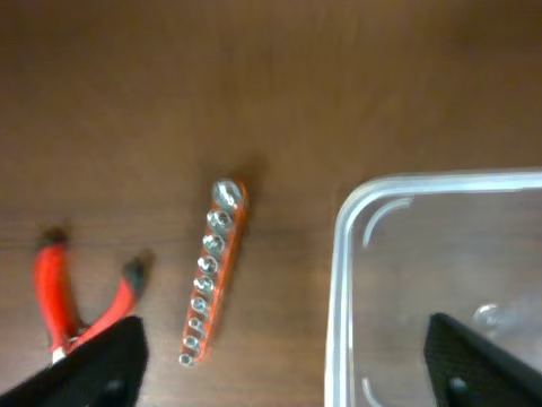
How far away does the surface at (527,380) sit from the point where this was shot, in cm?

Roughly 5.8 cm.

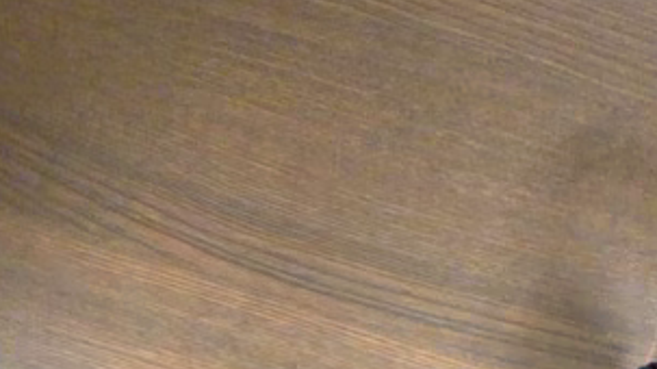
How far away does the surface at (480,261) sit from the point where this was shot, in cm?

Roughly 41.1 cm.

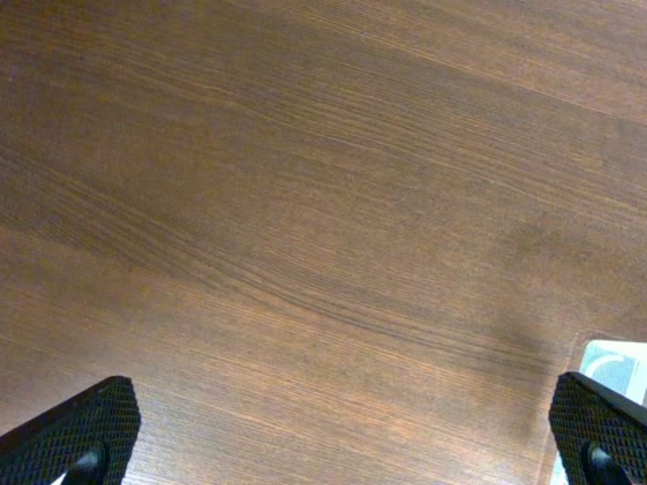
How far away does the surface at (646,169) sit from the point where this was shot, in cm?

Roughly 40.4 cm.

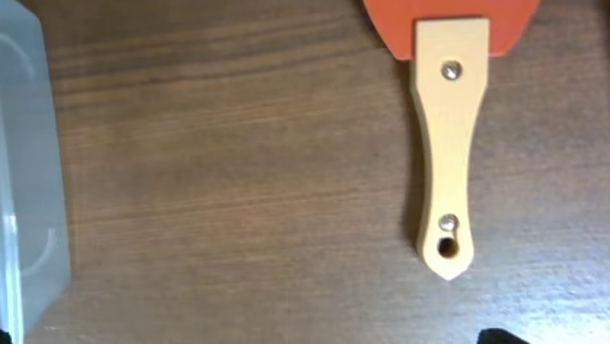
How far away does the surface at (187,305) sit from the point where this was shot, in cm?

Roughly 27.0 cm.

